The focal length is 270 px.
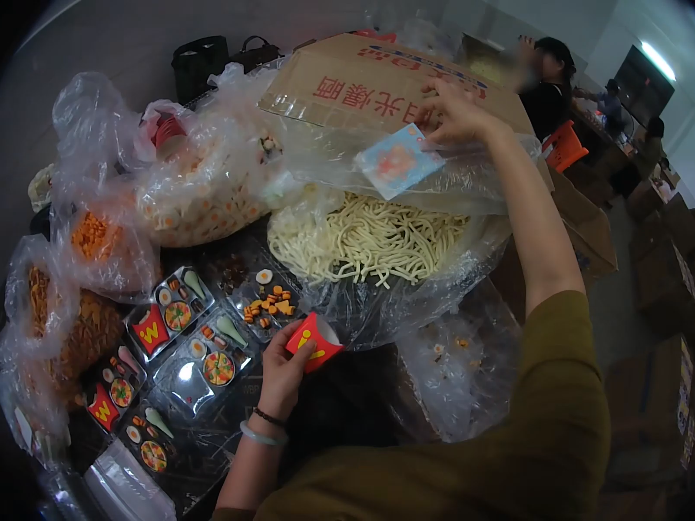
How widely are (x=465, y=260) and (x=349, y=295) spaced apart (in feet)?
0.75

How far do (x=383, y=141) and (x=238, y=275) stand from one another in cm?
35.0

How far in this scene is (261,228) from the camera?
0.53 m

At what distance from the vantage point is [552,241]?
23.4cm

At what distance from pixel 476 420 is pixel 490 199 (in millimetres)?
578

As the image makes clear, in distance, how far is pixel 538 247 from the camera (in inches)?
9.75

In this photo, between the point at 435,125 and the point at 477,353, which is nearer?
the point at 435,125

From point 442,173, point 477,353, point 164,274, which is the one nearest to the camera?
point 442,173

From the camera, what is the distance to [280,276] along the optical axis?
497 mm

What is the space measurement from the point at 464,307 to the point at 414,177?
1.989 ft

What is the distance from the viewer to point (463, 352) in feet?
2.39

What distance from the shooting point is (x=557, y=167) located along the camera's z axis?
844mm

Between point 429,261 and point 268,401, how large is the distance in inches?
15.75

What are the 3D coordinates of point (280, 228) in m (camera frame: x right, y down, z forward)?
(-0.135, -0.064, 0.519)

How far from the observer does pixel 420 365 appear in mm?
639

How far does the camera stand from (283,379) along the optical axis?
0.32 m

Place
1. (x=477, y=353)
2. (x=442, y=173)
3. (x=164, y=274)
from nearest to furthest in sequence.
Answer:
1. (x=442, y=173)
2. (x=164, y=274)
3. (x=477, y=353)

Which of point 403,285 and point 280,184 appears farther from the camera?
point 403,285

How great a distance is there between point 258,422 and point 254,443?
3.3 cm

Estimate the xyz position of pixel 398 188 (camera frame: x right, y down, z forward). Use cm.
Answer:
(7.2, -10.3, 36.7)

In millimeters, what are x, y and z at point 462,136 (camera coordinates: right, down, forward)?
(153, -169, 308)

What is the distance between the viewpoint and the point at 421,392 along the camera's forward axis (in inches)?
22.48

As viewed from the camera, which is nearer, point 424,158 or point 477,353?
point 424,158
